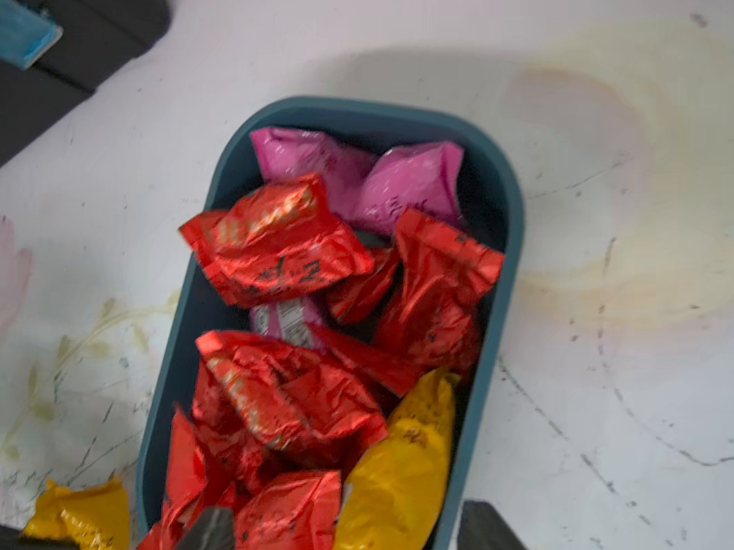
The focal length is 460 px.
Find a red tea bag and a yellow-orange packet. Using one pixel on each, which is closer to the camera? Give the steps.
Red tea bag: at (276, 248), depth ~ 23.3 cm
Yellow-orange packet: at (396, 483), depth ~ 17.7 cm
Depths: 17.7 < 23.3
Answer: yellow-orange packet
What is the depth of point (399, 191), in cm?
23.0
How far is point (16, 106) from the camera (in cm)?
38.3
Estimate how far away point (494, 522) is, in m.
0.081
